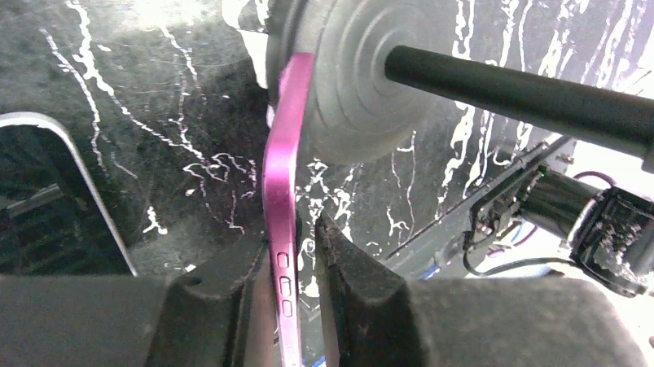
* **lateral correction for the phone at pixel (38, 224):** 3.5 inches to the left
